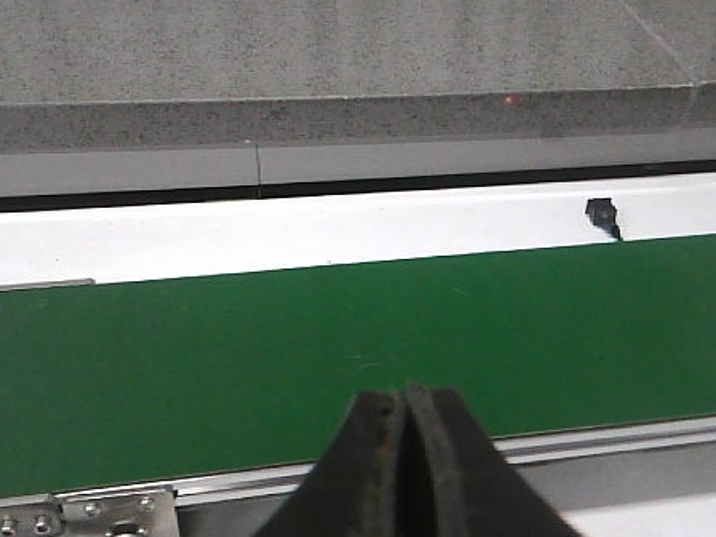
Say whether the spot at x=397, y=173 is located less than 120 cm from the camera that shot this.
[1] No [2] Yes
[2] Yes
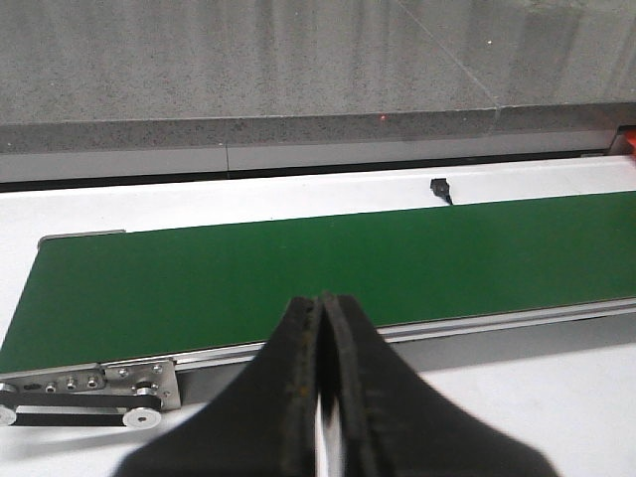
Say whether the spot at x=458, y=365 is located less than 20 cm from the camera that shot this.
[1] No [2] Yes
[1] No
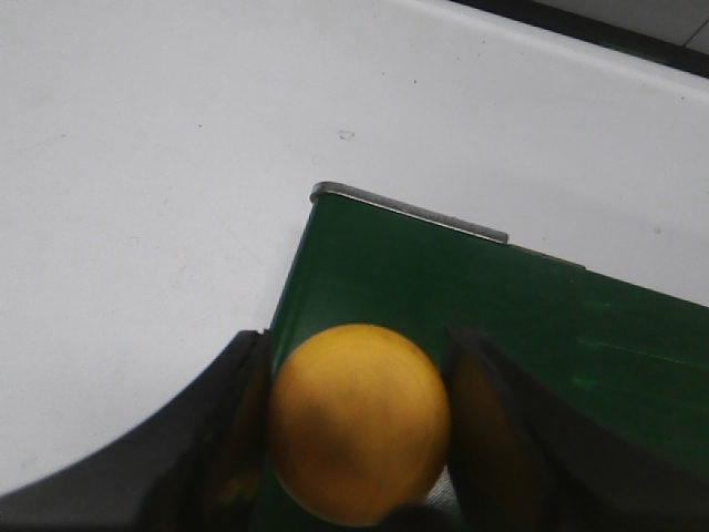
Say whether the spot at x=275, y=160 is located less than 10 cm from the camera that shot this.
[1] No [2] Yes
[1] No
